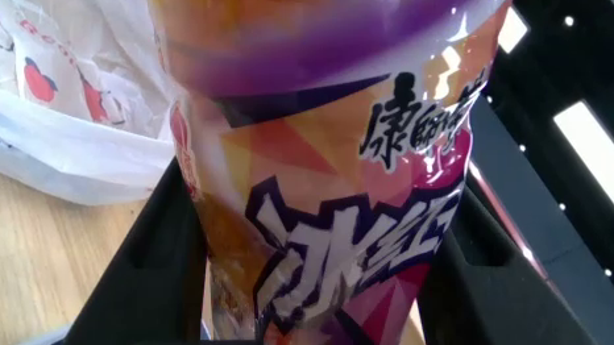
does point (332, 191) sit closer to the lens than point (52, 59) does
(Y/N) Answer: Y
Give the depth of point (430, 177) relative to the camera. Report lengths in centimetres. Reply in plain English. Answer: Point (430, 177) is at a depth of 7.4 centimeters.
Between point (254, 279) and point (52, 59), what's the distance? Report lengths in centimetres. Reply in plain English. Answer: In the real scene, point (254, 279) and point (52, 59) are separated by 35.1 centimeters, point to point.
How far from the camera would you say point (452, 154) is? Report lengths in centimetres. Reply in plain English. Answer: Measured from the camera, point (452, 154) is 7.4 centimeters away.
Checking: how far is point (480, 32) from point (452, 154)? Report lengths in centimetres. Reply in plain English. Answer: The vector from point (480, 32) to point (452, 154) has a length of 2.0 centimeters.
